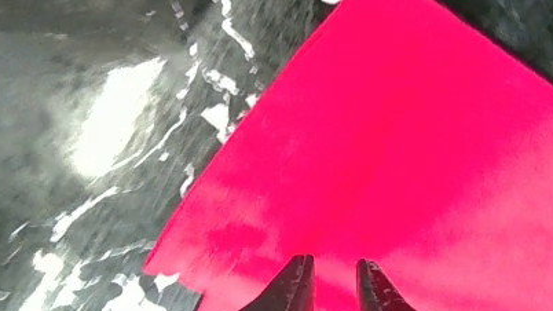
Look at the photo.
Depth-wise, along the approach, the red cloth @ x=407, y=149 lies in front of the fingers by 2 centimetres.
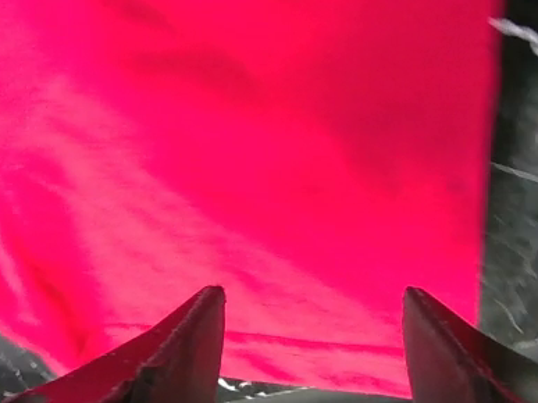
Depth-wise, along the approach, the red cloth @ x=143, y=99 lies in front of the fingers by 5 centimetres.
